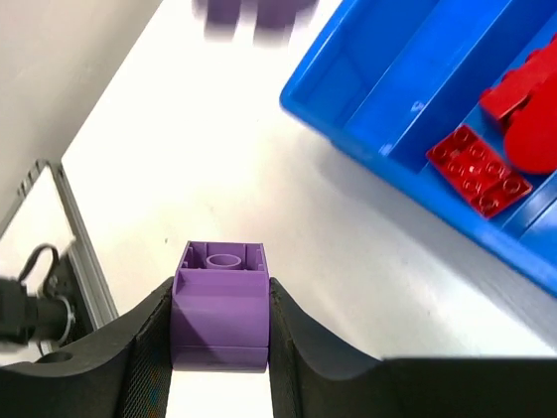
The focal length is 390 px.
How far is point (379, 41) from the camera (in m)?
0.30
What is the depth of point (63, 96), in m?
0.66
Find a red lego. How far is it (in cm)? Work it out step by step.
Pixel: (476, 171)
Edges: (445, 139), (510, 204)
Size in the image = sqrt((510 - 445)^2 + (204 - 139)^2) = 92 px
Physical size: about 6.2 cm
Depth = focal length * physical size / size in the image = 390 * 6.2 / 92 = 26.3 cm
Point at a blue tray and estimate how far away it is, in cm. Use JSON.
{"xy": [394, 71], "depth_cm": 32.3}
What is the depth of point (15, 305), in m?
0.46
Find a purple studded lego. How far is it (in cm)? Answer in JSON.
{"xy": [220, 308], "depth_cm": 12.2}
